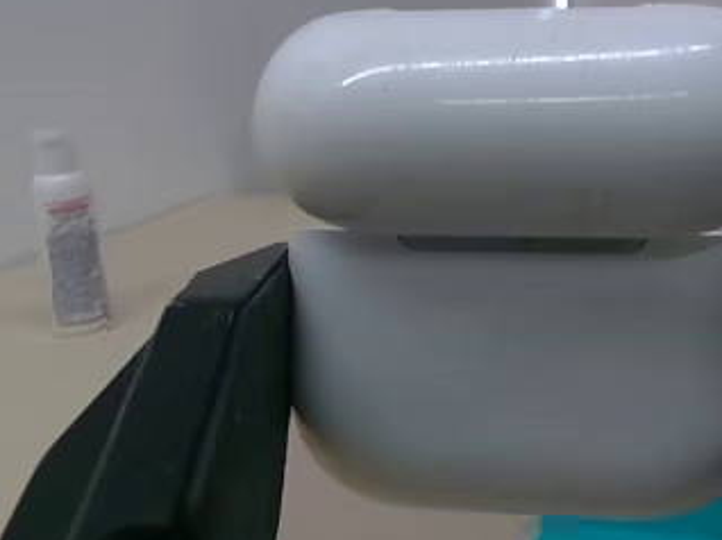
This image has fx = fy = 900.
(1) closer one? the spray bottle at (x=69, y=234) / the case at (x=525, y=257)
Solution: It's the case.
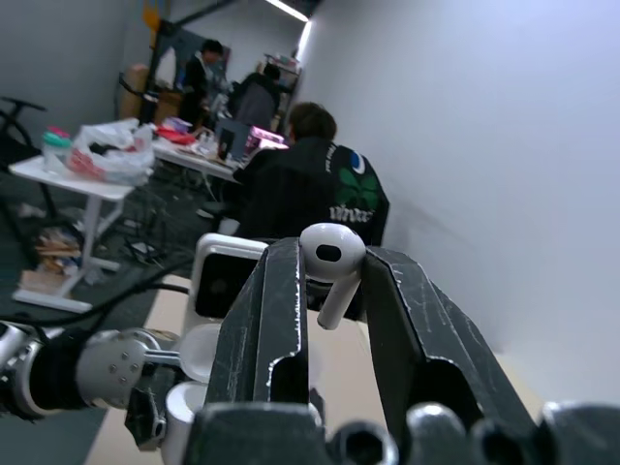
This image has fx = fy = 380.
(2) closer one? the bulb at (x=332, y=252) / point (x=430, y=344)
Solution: It's point (x=430, y=344).
